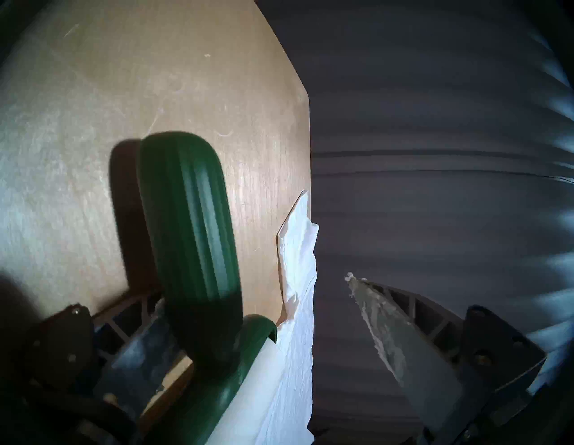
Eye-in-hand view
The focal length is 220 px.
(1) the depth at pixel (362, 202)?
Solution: around 965mm
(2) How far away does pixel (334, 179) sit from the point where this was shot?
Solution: around 981mm
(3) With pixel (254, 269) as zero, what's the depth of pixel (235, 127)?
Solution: around -38mm
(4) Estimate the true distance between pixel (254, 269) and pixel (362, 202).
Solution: around 867mm
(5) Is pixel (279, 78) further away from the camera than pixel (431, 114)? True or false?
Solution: false
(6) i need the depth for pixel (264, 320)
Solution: around 134mm
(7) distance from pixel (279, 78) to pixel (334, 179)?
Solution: around 766mm
